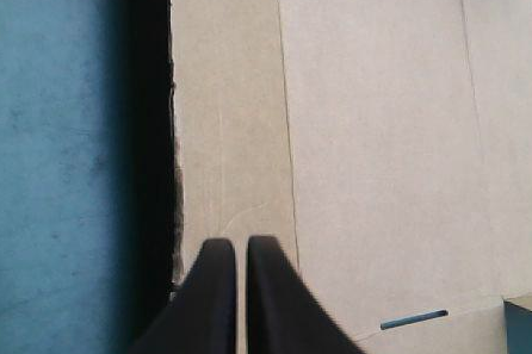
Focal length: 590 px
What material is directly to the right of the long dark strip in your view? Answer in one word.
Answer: Cardboard
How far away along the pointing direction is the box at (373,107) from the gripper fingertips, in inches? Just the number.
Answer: 10.3
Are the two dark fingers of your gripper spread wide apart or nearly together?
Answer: They are nearly together, with only a narrow gap between their tips.
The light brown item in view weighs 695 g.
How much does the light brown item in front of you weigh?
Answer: The light brown item weighs 695 g.
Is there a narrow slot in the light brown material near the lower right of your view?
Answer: Yes, there is a narrow slot near the lower right.
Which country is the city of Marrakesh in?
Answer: Morocco
